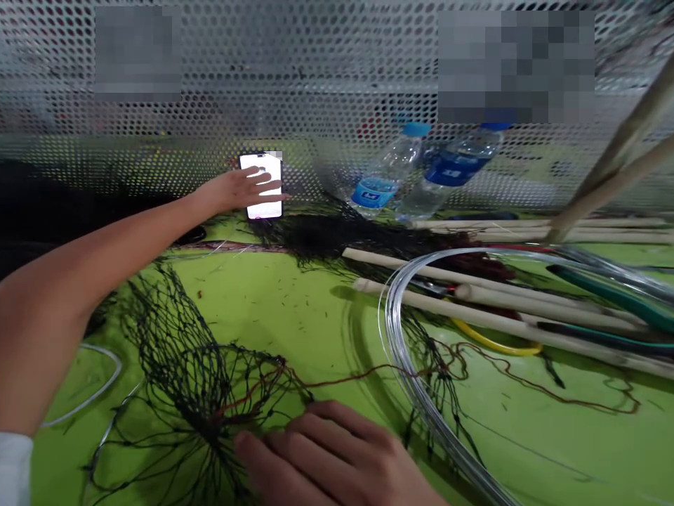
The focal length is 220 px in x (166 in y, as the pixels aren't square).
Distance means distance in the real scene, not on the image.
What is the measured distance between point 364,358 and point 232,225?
0.352 meters

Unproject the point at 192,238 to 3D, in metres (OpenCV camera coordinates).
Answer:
(-0.270, -0.038, 0.366)

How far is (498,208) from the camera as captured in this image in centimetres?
67.9

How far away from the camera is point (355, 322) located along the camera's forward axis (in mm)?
328

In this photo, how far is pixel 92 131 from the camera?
801 millimetres

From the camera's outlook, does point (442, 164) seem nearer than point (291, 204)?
Yes

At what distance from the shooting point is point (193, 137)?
3.342 ft

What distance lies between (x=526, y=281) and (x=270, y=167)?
484 mm

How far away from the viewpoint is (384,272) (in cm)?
41.0

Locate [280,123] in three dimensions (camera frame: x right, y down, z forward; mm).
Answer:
(-272, -859, 1089)

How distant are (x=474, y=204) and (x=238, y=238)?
0.561 meters

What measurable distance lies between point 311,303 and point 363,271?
0.387 ft

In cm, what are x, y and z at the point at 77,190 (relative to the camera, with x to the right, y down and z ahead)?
(-192.0, -65.6, 114.9)

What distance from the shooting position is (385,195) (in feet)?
1.474

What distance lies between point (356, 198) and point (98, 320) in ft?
1.598

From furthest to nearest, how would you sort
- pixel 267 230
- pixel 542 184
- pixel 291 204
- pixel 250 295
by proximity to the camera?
pixel 542 184, pixel 291 204, pixel 267 230, pixel 250 295

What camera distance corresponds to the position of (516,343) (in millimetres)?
383

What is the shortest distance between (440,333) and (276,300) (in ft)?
0.709

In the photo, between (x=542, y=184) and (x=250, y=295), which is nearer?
(x=250, y=295)

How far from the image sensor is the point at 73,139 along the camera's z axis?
2.669ft

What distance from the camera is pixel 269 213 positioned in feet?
1.450

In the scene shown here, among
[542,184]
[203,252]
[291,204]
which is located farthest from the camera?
[542,184]

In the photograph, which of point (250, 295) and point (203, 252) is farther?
point (203, 252)
